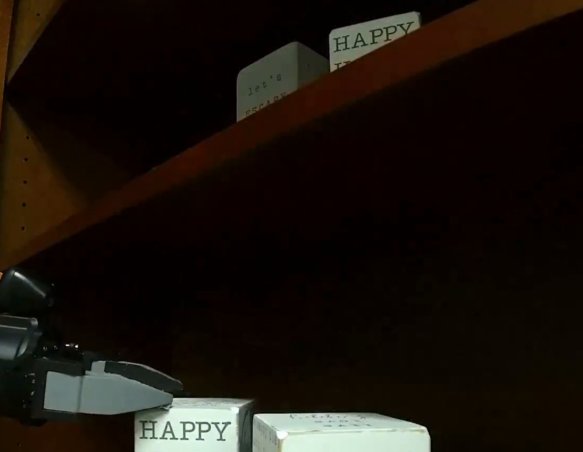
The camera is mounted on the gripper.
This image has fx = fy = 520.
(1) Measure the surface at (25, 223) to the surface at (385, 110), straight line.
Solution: roughly 58.8 cm
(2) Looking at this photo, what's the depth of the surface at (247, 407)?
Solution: roughly 34.4 cm
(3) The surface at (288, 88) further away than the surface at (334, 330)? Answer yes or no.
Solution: no
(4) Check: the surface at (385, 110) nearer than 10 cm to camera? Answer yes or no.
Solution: no
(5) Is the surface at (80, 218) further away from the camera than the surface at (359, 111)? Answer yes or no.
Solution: yes
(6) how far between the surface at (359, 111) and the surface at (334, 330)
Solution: roughly 37.0 cm
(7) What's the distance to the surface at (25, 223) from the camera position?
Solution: roughly 65.9 cm
